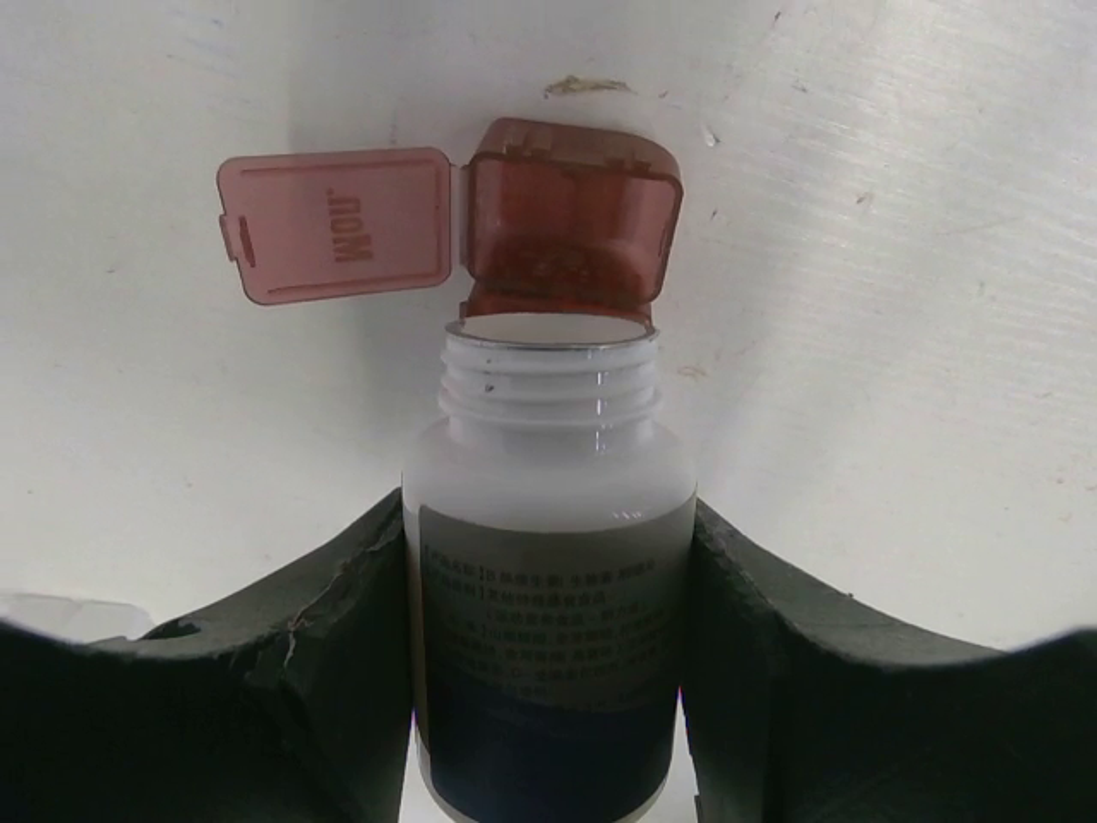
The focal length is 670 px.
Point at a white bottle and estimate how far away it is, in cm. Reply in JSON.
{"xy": [551, 489], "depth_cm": 9.7}
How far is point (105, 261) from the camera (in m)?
0.165
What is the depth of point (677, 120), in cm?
12.9
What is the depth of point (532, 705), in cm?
10.3
